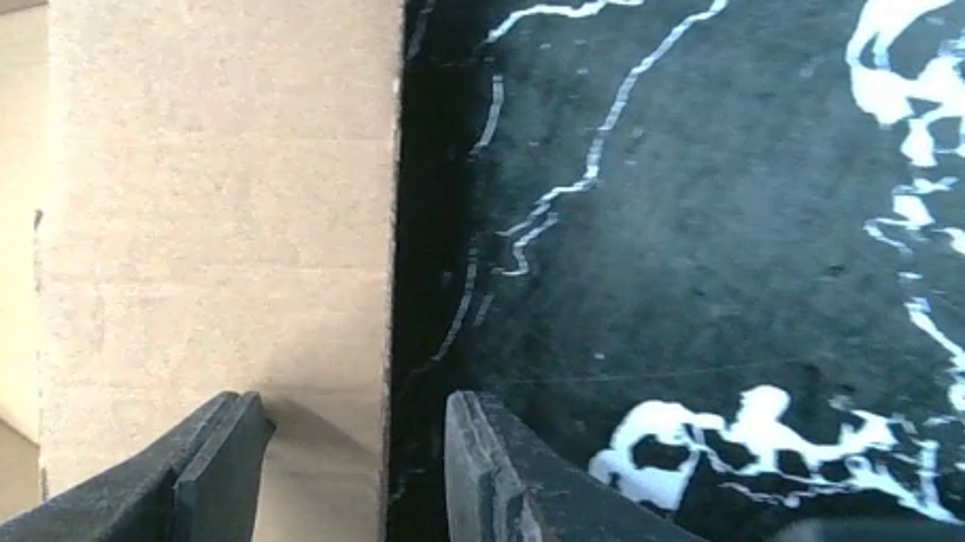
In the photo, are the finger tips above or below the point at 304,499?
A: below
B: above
B
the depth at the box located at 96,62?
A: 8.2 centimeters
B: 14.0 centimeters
B
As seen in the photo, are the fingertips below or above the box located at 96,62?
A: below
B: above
A
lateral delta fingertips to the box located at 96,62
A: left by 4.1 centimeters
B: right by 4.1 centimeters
A
